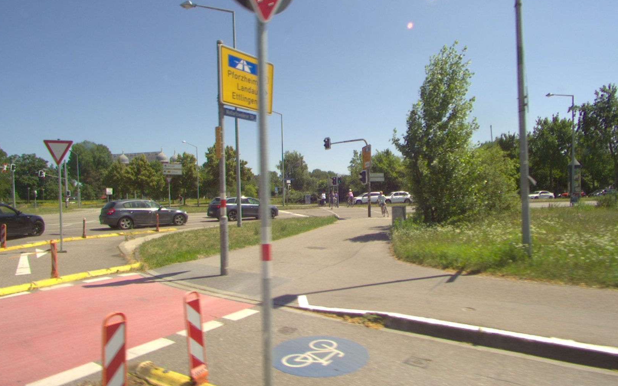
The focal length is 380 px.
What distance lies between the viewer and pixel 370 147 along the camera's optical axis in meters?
24.5

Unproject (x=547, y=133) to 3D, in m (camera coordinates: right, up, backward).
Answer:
(39.78, 9.49, -61.56)

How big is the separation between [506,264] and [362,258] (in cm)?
304

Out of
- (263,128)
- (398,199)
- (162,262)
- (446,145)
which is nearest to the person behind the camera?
(263,128)

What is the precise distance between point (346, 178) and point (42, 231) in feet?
157

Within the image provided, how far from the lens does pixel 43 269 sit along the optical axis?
8.30 meters

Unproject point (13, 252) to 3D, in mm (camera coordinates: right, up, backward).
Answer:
(-8315, -1629, -10855)

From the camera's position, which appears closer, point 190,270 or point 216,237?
point 190,270

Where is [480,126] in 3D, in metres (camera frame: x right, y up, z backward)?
(5.59, 2.08, -12.09)

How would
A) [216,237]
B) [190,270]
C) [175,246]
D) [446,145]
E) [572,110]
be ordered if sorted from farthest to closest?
[572,110] → [446,145] → [216,237] → [175,246] → [190,270]

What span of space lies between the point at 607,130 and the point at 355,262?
36.2 metres

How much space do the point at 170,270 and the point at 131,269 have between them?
94cm

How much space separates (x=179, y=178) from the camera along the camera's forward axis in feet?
218

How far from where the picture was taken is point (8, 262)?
9303 millimetres

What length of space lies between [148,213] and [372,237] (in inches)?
472

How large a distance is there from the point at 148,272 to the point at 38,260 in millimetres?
3727

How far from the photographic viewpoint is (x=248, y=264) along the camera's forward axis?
28.5 ft

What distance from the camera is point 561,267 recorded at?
6.09 metres

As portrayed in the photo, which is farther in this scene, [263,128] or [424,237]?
[424,237]

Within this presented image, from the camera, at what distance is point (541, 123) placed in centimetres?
6301

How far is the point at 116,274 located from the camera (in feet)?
25.5

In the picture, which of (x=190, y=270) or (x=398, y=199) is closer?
(x=190, y=270)

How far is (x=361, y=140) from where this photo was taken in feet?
88.3
